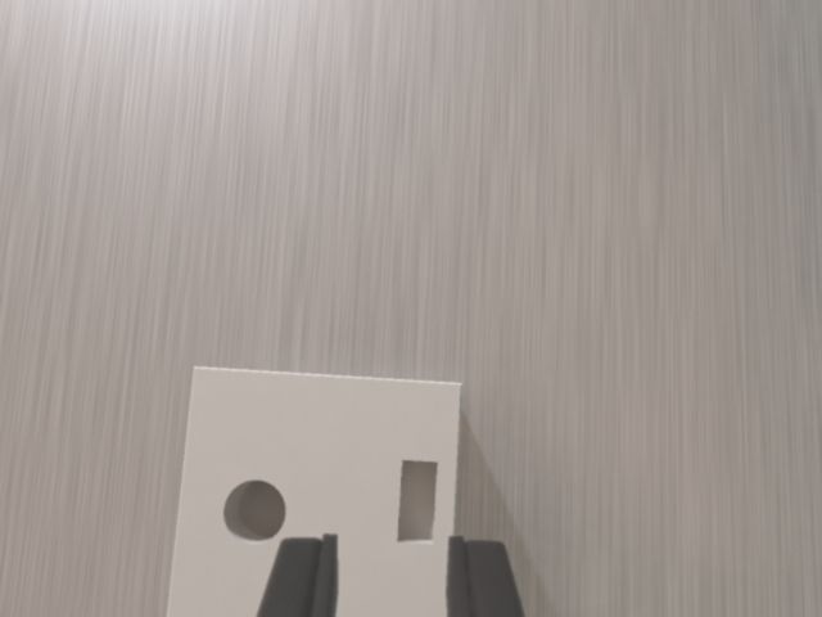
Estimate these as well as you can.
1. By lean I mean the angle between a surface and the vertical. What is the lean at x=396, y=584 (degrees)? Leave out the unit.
90
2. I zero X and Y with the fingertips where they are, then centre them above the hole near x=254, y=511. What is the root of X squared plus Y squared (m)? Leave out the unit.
0.039
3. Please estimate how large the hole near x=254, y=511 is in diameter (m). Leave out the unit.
0.016
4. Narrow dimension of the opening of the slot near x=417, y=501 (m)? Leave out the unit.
0.009
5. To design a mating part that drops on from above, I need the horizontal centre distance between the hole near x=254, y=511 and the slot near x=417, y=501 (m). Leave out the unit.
0.043
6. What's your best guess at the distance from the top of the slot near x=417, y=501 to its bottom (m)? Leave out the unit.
0.009
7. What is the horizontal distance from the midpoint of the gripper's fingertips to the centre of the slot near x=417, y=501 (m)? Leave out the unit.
0.003
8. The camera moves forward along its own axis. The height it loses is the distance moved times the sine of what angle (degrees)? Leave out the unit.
80
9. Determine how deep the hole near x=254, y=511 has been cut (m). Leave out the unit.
0.018
